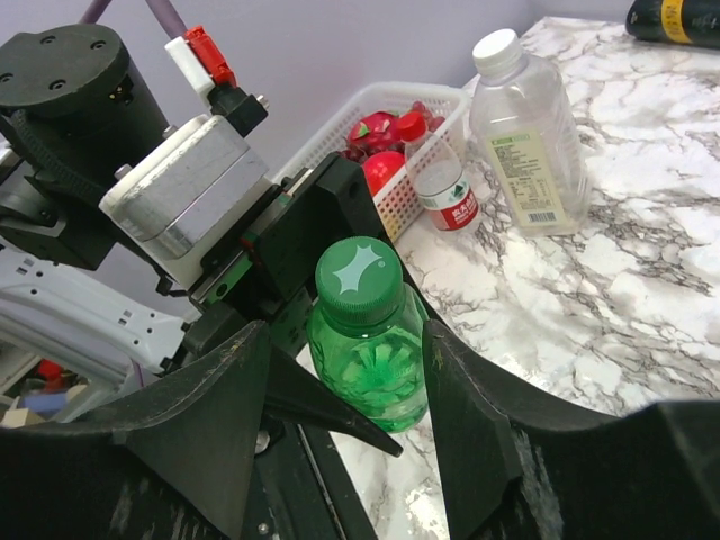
Suppose the green cap at (358, 272) and the white cap at (498, 50) traded spots. Would the green cap at (358, 272) then be nearer the camera than the white cap at (498, 50)?
no
If the picture were mirrored vertically, on which side of the green bottle at (368, 315) would the white cap at (498, 50) show up, left or right?
right
If a vertical line is drawn on the image halfway between the green bottle at (368, 315) and the white cap at (498, 50), is the green bottle at (368, 315) to its left or right?
left
